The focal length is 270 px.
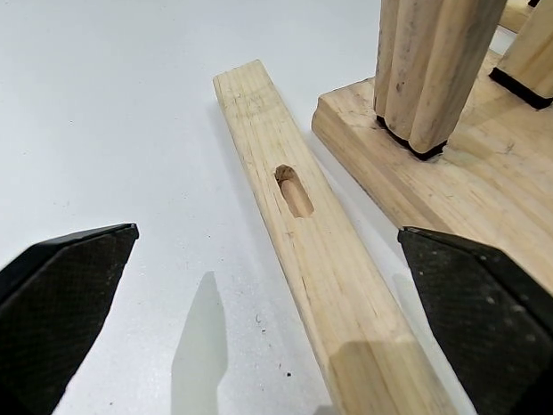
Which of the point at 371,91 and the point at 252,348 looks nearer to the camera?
the point at 252,348

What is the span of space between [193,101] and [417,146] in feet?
0.499

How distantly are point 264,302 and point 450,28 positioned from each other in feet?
0.395

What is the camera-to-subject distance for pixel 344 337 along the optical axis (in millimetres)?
96

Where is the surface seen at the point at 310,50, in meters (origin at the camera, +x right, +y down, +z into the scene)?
(0.029, -0.133, 0.236)

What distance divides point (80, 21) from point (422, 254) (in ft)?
1.121

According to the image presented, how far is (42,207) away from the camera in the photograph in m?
0.149

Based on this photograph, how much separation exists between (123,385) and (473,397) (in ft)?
0.393

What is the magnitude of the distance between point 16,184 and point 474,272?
0.221 meters

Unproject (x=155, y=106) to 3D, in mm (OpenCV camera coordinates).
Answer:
(-86, -72, 195)

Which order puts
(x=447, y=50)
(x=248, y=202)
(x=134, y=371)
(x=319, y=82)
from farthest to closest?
(x=319, y=82) > (x=248, y=202) > (x=134, y=371) > (x=447, y=50)

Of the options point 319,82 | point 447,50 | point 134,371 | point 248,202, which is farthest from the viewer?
point 319,82

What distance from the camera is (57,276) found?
60mm

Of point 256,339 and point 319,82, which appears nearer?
point 256,339

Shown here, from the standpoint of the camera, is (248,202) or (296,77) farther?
(296,77)

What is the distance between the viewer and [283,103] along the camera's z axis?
0.164m

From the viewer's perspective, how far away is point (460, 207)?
4.71 inches

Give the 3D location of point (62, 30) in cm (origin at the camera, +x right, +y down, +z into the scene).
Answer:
(-19.4, -16.0, 24.7)

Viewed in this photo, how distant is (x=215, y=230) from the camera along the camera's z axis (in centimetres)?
14.4

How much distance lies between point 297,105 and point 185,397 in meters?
0.185

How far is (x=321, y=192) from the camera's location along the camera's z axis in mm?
129

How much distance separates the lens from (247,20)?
26.1 centimetres

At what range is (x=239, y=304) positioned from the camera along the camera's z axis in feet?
0.406
